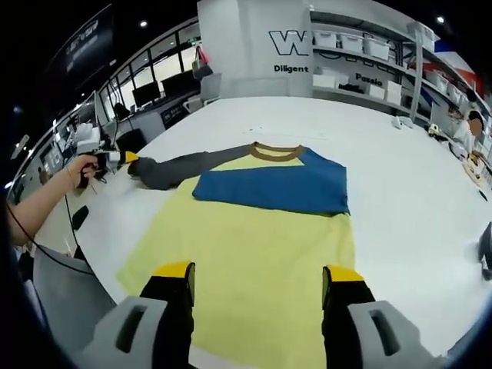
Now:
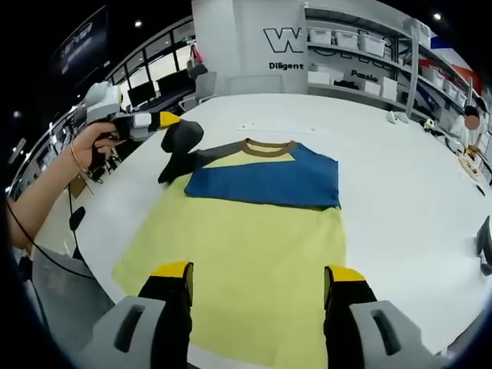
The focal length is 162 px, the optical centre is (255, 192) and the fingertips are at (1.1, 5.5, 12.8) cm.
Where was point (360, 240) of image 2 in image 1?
[368, 246]
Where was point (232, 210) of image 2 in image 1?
[240, 214]
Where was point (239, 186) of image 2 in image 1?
[248, 190]
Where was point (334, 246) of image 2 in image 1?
[344, 252]
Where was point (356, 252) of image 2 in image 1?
[364, 258]
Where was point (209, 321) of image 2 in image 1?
[212, 324]
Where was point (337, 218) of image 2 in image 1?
[346, 225]
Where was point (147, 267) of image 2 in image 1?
[152, 270]
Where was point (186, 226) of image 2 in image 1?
[193, 229]
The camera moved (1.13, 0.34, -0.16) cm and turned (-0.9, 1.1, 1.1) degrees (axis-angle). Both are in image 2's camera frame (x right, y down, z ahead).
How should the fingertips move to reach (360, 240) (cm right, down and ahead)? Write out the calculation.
Same point in image 1: (368, 246)
Lens distortion: too large to triangulate
Depth: about 20.1 cm
Right of the camera: about 16.1 cm
Down from the camera: about 7.3 cm
Offset = (right, down, depth) - fingertips = (16.1, 7.3, 20.1) - (1.1, 5.5, 12.8) = (15.0, 1.8, 7.3) cm
Between the fingers? no
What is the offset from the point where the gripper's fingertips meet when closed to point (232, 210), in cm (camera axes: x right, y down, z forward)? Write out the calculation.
Same point in image 1: (240, 214)
Lens distortion: small
With the camera's turn undone = (240, 214) rotated by (0.9, -1.1, -1.1) degrees = (237, 212)
Parallax in x = 237 - 232 = 5 px, too small to triangulate
Depth: about 26.9 cm
Right of the camera = (x - centre x) * depth / focal length = (232 - 255) * 26.9 / 162 = -3.8 cm
Down from the camera = (y - centre y) * depth / focal length = (210 - 192) * 26.9 / 162 = 3.0 cm
Offset = (right, down, depth) - fingertips = (-3.8, 3.0, 26.9) - (1.1, 5.5, 12.8) = (-4.9, -2.5, 14.1) cm
Between the fingers? no
